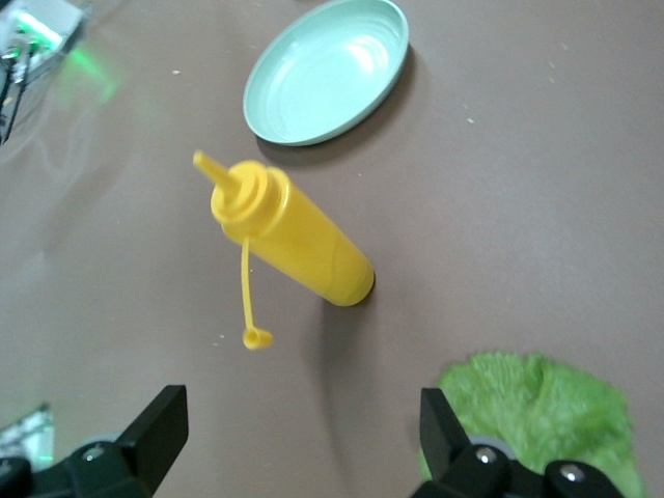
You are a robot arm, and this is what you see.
The yellow squeeze bottle sits 0.10 m from the gripper's fingertips.
The lateral and vertical move bringing the gripper in line with the mint-green plate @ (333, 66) is 0.01 m to the right and 0.23 m up.
The fingertips would draw even with the mint-green plate after a forward move of 0.32 m.
